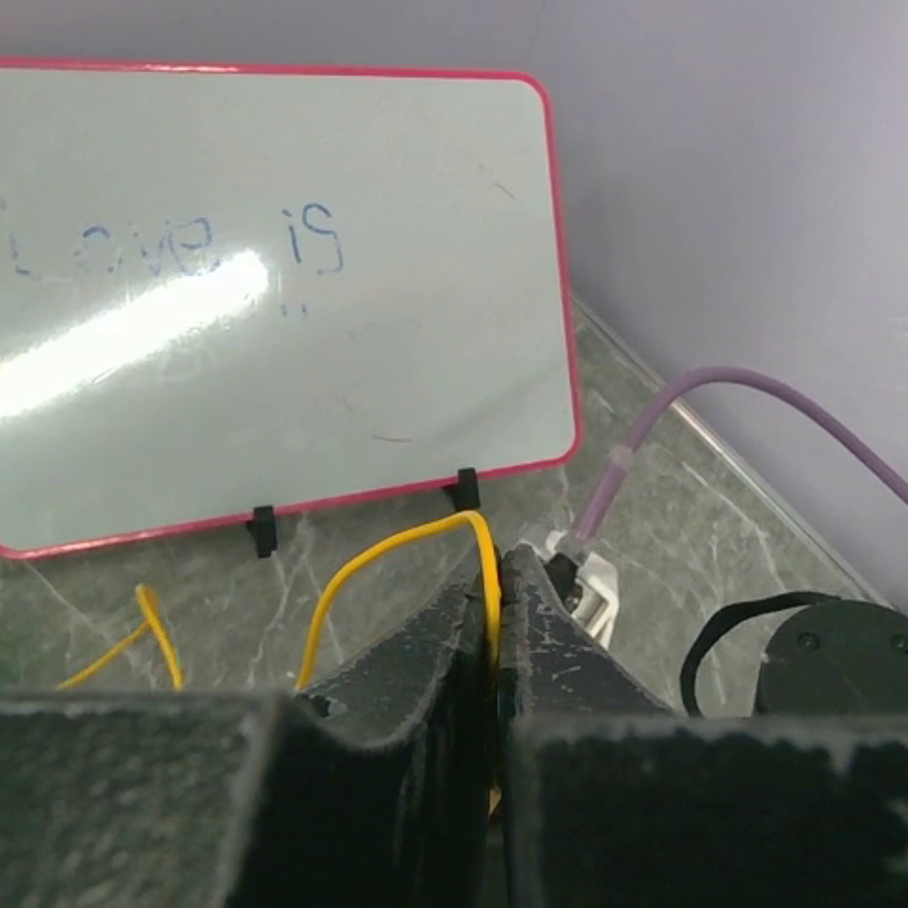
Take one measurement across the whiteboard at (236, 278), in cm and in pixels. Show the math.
Actual size: about 28.8 cm
Opposite edges: (212, 67), (262, 505)
Size in pixels = sqrt((262 - 212)^2 + (505 - 67)^2) = 441 px
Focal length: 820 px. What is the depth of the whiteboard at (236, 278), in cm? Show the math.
Distance from the camera = focal length * actual size / size in pixels = 820 * 28.8 / 441 = 53.6 cm
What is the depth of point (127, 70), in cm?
50.4
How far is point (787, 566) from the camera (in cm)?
72.6
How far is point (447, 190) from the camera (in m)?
0.596
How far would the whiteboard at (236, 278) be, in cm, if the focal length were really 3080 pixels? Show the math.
Distance from the camera = focal length * actual size / size in pixels = 3080 * 28.8 / 441 = 201.1 cm
